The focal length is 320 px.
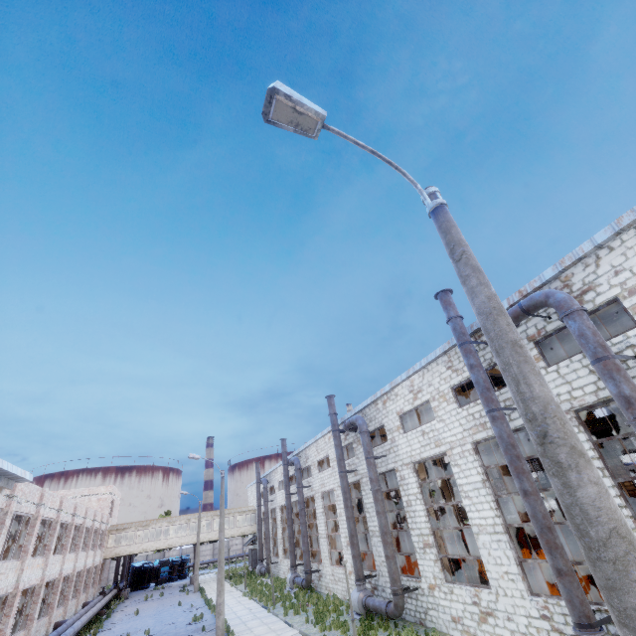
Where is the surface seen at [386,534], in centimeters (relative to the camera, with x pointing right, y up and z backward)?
(364, -1154, -1698)

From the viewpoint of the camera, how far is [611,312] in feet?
48.6

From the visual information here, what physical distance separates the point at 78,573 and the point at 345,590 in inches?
1007

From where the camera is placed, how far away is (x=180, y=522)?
44.2 metres

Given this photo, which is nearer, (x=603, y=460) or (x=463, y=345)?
(x=603, y=460)

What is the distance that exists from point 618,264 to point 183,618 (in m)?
35.1

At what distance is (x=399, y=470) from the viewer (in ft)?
59.2

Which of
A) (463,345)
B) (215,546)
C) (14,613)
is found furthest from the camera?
(215,546)

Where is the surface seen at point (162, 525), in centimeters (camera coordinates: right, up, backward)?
(-2120, -2824, -4334)

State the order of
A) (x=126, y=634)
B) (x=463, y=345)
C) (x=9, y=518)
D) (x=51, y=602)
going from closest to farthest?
(x=463, y=345), (x=9, y=518), (x=126, y=634), (x=51, y=602)

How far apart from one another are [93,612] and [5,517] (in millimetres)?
18915

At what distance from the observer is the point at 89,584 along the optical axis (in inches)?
1313

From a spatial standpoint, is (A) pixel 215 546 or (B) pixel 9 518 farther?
(A) pixel 215 546

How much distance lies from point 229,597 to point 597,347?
36517mm

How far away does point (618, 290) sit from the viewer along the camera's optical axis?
9.48 m

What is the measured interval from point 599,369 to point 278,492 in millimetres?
37870

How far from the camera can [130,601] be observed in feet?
120

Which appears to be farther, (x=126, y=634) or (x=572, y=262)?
(x=126, y=634)

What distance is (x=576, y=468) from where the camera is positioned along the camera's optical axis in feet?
8.59

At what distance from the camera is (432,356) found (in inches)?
631

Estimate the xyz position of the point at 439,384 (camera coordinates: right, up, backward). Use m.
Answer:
(6.04, -3.28, -15.78)

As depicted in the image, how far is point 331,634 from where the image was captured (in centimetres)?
1633

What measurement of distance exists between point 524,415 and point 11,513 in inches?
899
